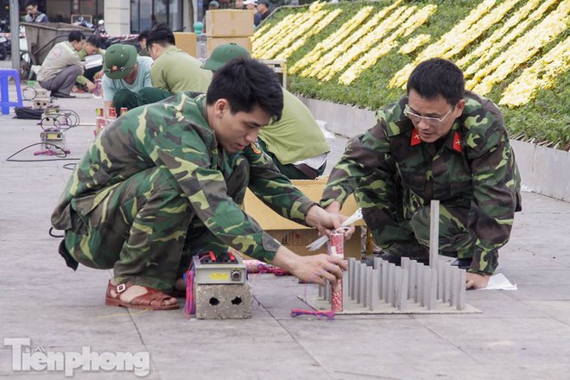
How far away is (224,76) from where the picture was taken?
4.51 metres

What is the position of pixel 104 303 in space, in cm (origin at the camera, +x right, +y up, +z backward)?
(-82, -52, -495)

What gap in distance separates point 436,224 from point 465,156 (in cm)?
57

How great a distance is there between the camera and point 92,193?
487 centimetres

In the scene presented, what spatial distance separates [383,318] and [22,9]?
40.2 m

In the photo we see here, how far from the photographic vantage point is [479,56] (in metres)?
12.7

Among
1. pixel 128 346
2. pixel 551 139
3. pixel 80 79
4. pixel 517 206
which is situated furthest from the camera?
pixel 80 79

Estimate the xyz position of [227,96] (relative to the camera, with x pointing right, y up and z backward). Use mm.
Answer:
(-237, 386, -4473)

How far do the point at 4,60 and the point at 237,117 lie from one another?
29928 millimetres

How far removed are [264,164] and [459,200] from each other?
118 centimetres

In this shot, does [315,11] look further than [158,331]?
Yes

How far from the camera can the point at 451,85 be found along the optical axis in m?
5.11

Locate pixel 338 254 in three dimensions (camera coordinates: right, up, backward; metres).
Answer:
(0.23, -0.28, -4.68)

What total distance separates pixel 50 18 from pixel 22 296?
134 feet

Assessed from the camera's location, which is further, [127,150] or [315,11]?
[315,11]

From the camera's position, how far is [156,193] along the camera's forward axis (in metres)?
4.52

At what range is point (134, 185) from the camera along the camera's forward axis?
15.2 ft

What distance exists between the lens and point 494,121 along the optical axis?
533 cm

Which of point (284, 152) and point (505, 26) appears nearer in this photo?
point (284, 152)

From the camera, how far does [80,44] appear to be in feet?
69.4

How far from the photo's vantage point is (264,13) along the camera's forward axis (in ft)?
89.5

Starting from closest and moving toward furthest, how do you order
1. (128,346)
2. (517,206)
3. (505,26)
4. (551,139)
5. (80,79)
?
(128,346) → (517,206) → (551,139) → (505,26) → (80,79)

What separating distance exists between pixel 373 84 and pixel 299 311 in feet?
32.9
